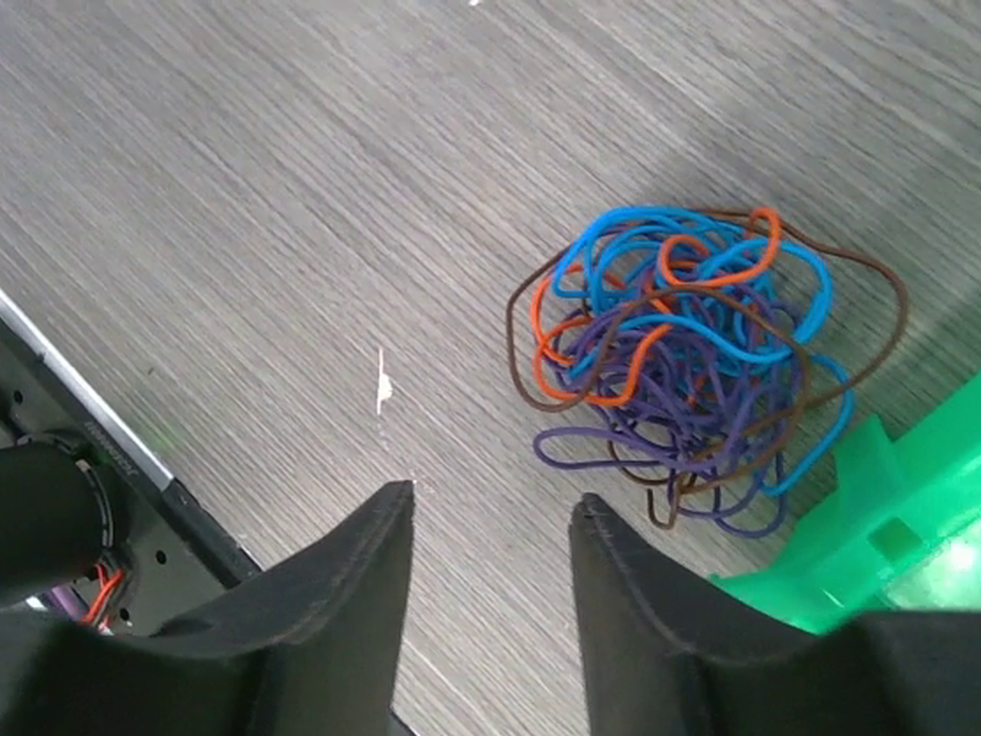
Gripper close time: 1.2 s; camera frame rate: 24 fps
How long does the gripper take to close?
The gripper takes 1.2 s to close.
Is the target, the green tray near (958,532), left or right of where the fingers are?
Right, as far as I can tell.
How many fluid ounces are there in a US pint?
16 US fluid ounces
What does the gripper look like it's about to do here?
It seems to be getting ready to pick up a tangled pile of colourful cords.
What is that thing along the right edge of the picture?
It is a bright green plastic object that looks like part of a tray or bin.
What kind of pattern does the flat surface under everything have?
It has a grey, streaky wood-grain pattern running diagonally.
